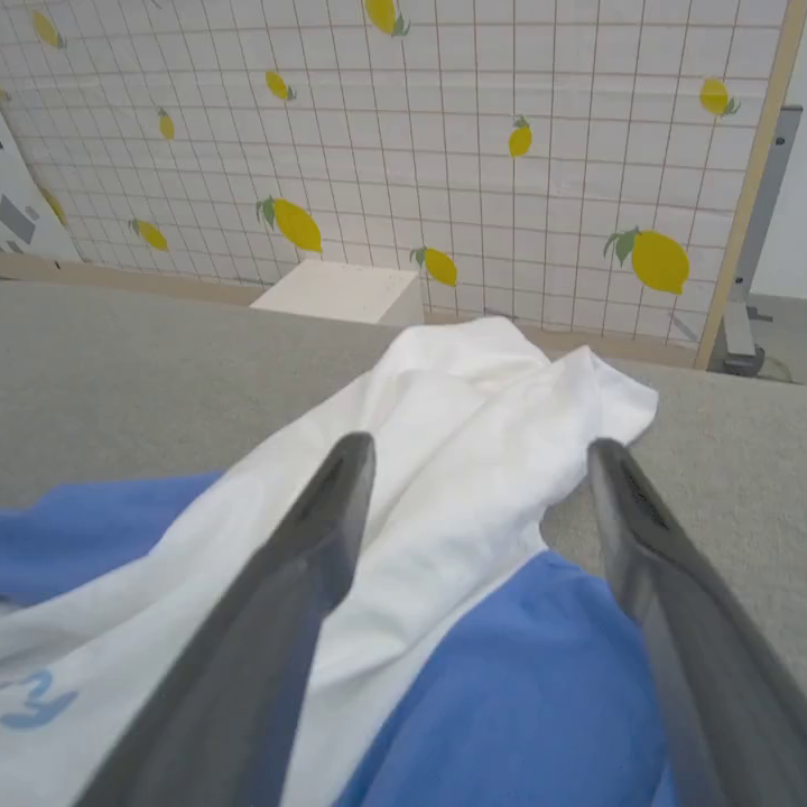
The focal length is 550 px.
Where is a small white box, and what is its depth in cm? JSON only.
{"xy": [331, 289], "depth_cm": 90.9}
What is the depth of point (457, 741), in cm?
17.0
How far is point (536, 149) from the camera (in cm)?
74.7
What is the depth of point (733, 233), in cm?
72.8
